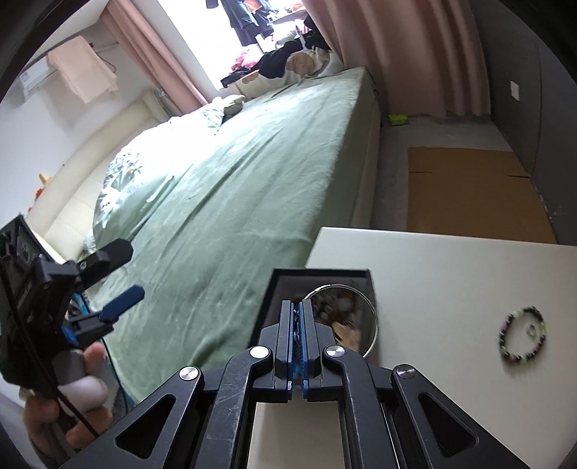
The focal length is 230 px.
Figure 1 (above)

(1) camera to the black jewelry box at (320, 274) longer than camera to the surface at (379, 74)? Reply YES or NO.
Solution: NO.
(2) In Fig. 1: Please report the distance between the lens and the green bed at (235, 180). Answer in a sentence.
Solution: The green bed at (235, 180) lies at roughly 58 centimeters from the camera.
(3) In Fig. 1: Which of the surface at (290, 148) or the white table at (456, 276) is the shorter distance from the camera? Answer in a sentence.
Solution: Of the white table at (456, 276) and the surface at (290, 148), the one nearer the lens is the white table at (456, 276).
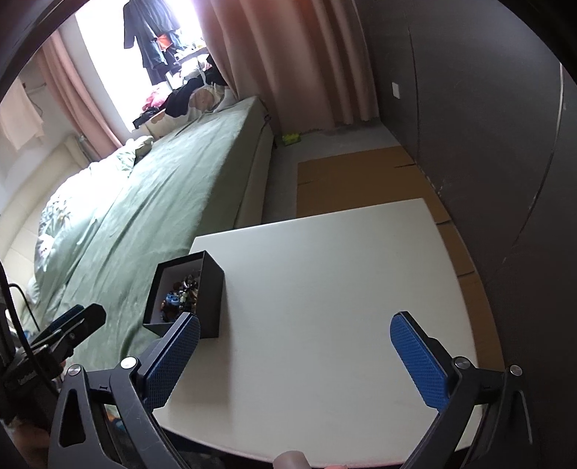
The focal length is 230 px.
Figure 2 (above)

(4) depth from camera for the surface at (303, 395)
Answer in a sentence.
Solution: The surface at (303, 395) has a depth from the camera of 20 centimeters.
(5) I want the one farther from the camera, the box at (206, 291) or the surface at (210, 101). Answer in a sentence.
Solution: Given the box at (206, 291) and the surface at (210, 101), the farther one from the lens is the surface at (210, 101).
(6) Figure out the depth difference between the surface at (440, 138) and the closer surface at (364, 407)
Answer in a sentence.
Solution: Compared with the surface at (364, 407), the surface at (440, 138) is farther from the lens by 51 centimeters.
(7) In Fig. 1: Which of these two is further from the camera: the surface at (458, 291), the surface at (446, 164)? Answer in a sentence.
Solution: Between the surface at (458, 291) and the surface at (446, 164), the greater distance from the camera belongs to the surface at (446, 164).
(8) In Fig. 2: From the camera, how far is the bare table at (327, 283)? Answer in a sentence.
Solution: The bare table at (327, 283) sits 28 centimeters from the camera.
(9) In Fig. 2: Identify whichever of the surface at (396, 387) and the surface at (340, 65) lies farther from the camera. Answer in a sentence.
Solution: Depth comparison of the surface at (396, 387) and the surface at (340, 65): the farther is the surface at (340, 65).
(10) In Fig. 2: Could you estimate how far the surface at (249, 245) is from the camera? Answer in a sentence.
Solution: The surface at (249, 245) lies at roughly 37 centimeters from the camera.
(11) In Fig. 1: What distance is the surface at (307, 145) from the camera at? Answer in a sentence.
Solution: Along the camera's viewing axis, the surface at (307, 145) is 54 centimeters out.
